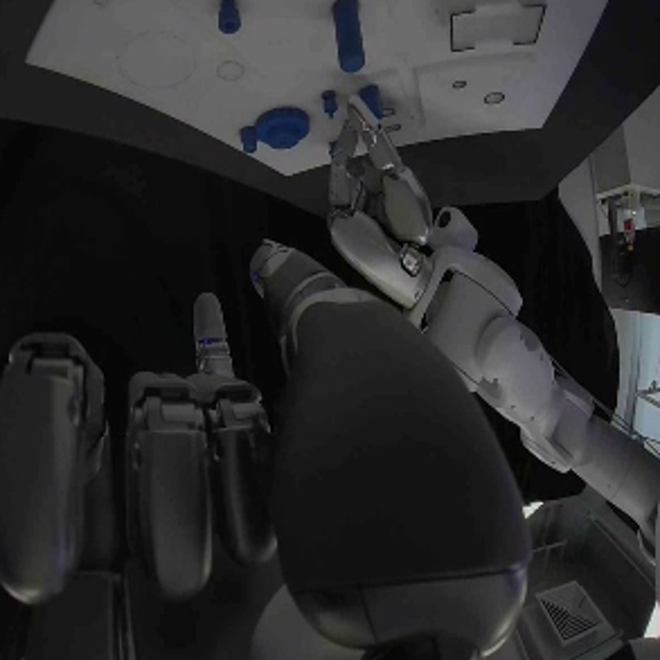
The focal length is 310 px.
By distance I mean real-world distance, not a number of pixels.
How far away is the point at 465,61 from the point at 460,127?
0.12 m

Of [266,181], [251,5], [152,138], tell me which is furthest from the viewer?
[266,181]

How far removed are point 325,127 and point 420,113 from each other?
0.11 m

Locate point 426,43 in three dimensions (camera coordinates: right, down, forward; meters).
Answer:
(0.088, -0.189, 0.207)

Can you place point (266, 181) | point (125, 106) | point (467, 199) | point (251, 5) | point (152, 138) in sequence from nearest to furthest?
point (251, 5)
point (125, 106)
point (152, 138)
point (266, 181)
point (467, 199)

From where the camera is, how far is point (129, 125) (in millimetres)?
244

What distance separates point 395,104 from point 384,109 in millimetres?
13

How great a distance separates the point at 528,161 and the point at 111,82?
1.934 ft

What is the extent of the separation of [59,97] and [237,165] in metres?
0.27

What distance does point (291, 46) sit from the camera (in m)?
0.19

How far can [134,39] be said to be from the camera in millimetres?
147

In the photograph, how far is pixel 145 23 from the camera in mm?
139

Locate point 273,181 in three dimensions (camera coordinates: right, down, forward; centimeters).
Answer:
(-9.3, -21.0, 50.0)

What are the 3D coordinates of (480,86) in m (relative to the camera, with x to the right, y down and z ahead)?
(0.155, -0.189, 0.247)

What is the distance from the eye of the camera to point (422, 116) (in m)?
0.32

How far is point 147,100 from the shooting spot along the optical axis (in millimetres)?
217

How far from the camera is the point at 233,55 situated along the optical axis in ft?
0.65

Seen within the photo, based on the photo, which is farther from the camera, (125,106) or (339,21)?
(125,106)

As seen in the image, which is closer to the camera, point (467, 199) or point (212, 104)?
point (212, 104)

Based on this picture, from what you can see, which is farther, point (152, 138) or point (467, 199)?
point (467, 199)

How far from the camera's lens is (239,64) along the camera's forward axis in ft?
0.69

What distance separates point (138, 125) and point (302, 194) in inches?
14.47

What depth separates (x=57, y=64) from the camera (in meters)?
0.13
